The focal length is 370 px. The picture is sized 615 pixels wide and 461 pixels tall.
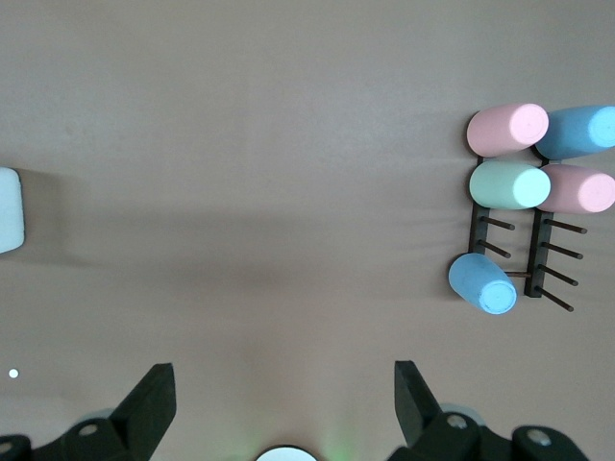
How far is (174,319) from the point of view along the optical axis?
67.2 centimetres

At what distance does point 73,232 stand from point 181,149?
24.8 cm

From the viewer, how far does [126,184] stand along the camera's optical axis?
63.1 cm

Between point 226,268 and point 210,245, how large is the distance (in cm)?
4.8

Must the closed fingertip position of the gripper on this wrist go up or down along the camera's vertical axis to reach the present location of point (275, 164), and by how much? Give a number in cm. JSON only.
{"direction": "up", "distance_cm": 17.1}

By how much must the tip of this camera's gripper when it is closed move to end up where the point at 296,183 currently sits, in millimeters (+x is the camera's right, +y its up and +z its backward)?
(-12, 140, -458)

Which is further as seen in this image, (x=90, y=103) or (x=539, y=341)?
(x=539, y=341)

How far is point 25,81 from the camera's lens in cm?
60.6

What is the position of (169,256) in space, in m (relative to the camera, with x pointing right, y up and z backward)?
(-0.246, -0.044, -0.652)

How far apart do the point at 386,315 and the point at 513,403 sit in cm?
29.4

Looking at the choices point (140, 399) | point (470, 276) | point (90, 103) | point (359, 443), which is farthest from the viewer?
point (359, 443)

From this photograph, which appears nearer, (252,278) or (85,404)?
(252,278)

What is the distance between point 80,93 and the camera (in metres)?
0.61

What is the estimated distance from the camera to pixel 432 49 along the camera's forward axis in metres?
0.57

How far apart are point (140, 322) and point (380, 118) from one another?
552mm

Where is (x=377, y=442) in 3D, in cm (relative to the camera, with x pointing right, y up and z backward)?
(12.8, -40.0, -70.2)

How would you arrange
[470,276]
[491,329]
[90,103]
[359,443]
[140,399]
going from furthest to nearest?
[359,443], [491,329], [90,103], [470,276], [140,399]

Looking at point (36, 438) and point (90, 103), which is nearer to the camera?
point (90, 103)

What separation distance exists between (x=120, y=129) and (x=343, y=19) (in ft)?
1.32

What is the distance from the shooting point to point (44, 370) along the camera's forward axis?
0.70 meters

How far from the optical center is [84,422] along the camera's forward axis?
0.346 feet

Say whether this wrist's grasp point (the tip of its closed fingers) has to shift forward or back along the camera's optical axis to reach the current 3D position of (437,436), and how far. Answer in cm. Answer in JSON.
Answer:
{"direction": "back", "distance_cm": 6.6}

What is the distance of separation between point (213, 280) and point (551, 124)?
58.4 cm

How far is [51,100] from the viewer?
610 millimetres

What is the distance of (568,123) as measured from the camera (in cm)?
49.9

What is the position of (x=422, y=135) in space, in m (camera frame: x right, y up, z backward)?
(0.182, 0.156, -0.600)

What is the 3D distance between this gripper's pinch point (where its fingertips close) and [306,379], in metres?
0.56
